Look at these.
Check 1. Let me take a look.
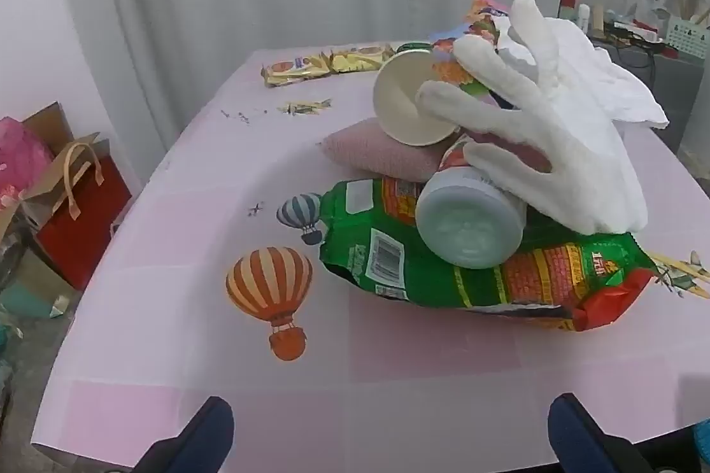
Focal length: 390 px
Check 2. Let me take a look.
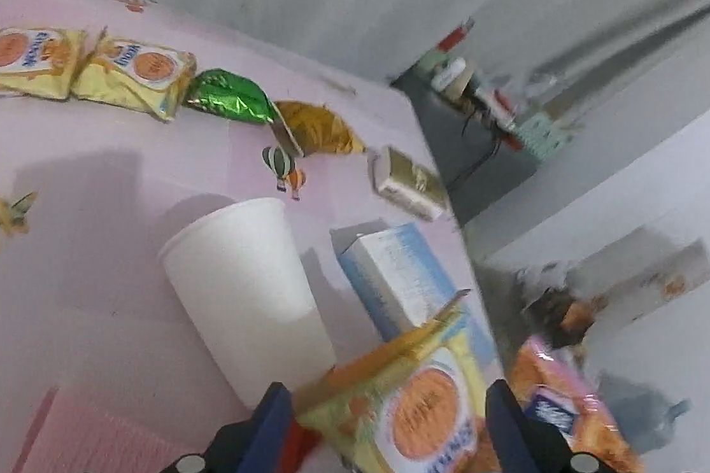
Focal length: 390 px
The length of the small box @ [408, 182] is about 0.099 m.
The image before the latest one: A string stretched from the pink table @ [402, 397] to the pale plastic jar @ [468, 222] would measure 0.105 m.
